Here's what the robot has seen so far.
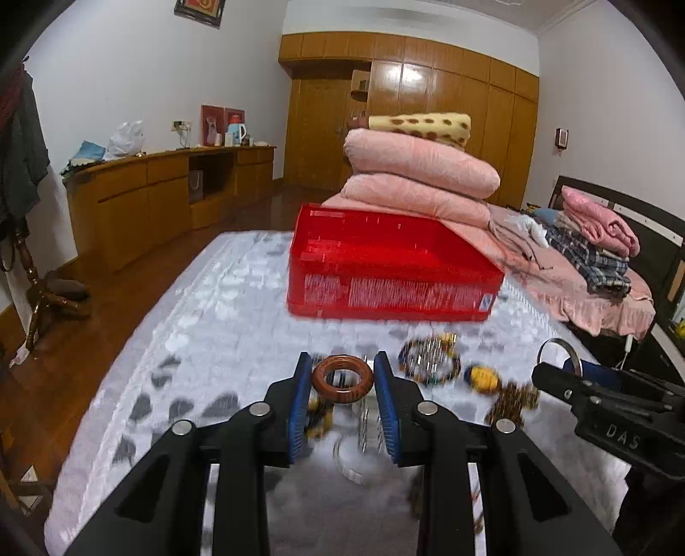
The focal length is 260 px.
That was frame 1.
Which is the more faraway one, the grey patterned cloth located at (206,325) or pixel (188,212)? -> pixel (188,212)
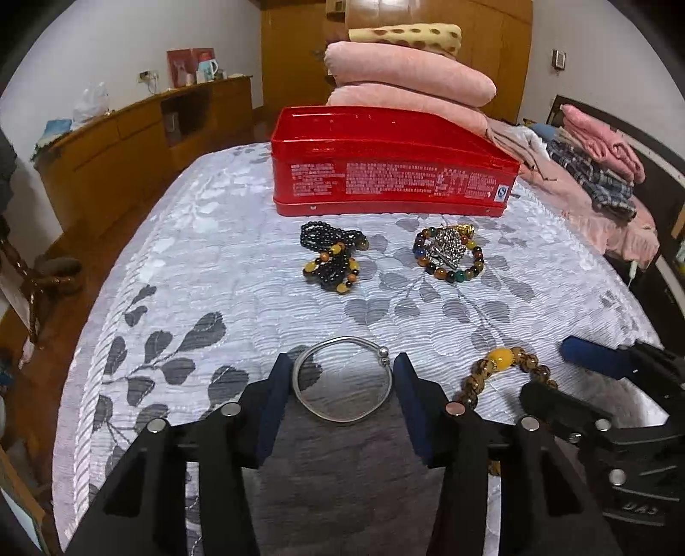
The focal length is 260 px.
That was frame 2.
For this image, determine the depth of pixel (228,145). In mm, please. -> roughly 1856mm
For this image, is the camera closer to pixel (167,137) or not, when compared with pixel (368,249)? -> nope
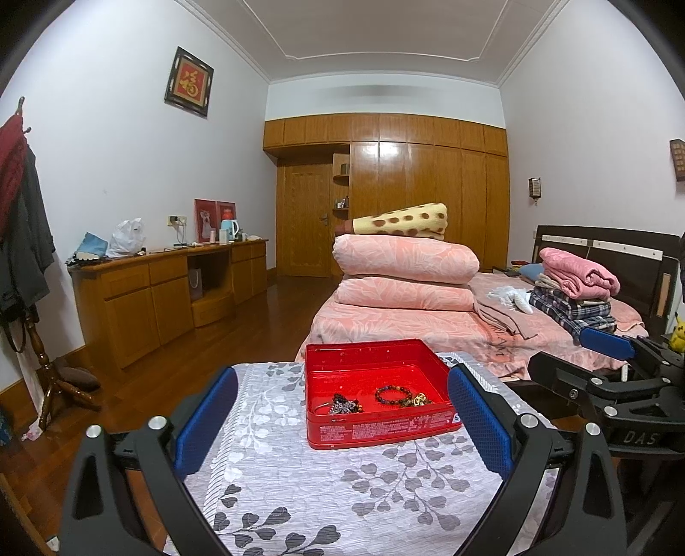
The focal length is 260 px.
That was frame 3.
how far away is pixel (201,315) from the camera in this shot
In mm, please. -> roughly 1817mm
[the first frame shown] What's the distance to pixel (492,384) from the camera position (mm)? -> roughly 197mm
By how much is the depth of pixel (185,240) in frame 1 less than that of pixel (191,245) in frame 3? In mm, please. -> 350mm
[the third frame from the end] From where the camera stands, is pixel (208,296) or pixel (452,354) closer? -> pixel (452,354)
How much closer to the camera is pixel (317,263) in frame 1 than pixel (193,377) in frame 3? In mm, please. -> 1003mm
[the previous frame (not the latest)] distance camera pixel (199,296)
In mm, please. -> roughly 152mm
